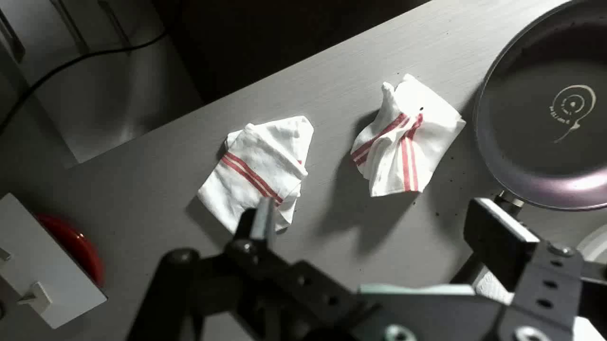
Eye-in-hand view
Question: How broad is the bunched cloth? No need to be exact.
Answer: 130mm wide.

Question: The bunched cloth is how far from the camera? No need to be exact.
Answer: Maybe 554mm.

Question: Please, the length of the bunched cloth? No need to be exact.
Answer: Roughly 192mm at its longest.

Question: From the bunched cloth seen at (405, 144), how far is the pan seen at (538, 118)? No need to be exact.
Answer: Approximately 215mm.

